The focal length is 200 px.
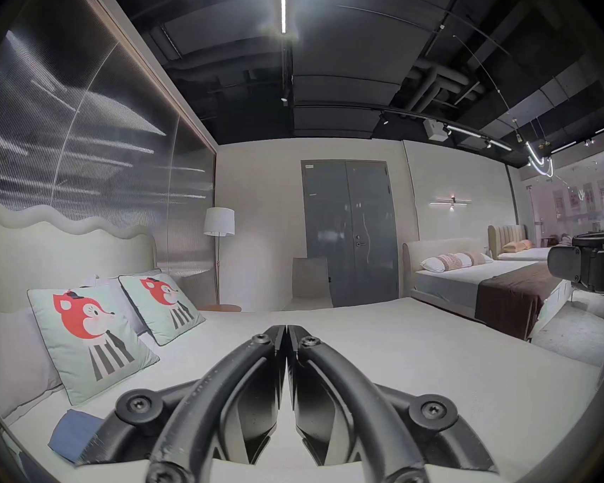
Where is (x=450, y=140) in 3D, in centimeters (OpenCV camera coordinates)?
(321.6, -215.8, 321.3)

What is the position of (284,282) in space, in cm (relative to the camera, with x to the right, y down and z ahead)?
(-25.4, 58.9, 284.7)

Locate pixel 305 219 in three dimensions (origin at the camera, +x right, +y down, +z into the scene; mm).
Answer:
(46, -320, 2947)

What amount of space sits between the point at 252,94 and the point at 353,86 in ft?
6.467

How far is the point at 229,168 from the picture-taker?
115.43 inches

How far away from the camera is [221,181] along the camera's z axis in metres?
2.908

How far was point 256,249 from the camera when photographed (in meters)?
2.846

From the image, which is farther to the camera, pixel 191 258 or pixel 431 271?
pixel 431 271

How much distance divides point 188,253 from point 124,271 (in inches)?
44.12

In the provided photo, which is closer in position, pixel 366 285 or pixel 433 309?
pixel 433 309

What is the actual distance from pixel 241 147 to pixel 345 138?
175.4cm

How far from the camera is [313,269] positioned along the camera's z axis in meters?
2.066

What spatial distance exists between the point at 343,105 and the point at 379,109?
518 mm

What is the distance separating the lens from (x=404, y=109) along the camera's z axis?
227.1cm

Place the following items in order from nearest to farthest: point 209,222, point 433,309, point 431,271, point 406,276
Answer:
point 433,309 < point 209,222 < point 431,271 < point 406,276

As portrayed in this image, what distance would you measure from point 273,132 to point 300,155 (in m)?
0.638

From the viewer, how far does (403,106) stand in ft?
9.765

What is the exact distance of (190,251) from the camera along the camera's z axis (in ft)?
6.847

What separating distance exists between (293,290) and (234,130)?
2.821 m

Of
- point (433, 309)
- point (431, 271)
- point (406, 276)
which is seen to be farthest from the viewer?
point (406, 276)

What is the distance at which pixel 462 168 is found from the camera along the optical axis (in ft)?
10.351

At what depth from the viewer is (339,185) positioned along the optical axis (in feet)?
9.878

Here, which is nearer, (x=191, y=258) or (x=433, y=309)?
(x=433, y=309)
